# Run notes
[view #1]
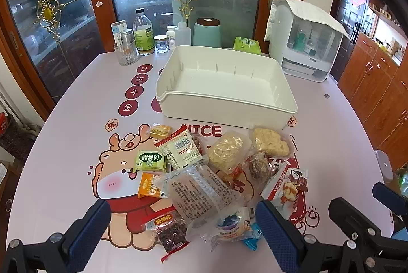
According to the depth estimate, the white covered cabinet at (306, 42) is 40.0 centimetres from the camera.
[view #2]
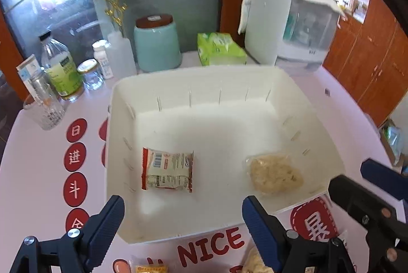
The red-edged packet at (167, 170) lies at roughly 25.3 centimetres from the camera.
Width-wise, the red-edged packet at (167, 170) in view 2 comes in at 7.5 centimetres.
